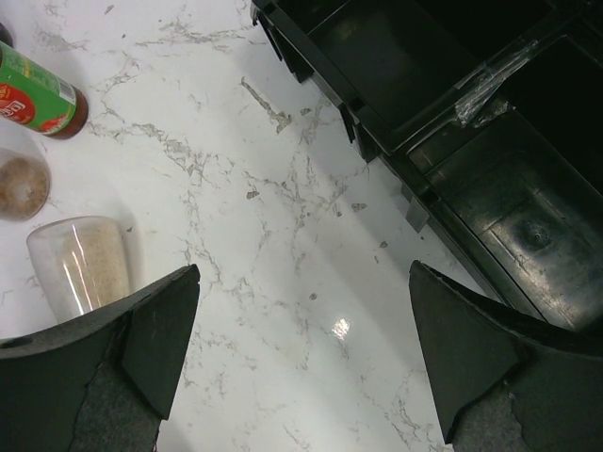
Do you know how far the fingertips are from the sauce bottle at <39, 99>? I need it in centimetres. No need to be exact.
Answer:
29cm
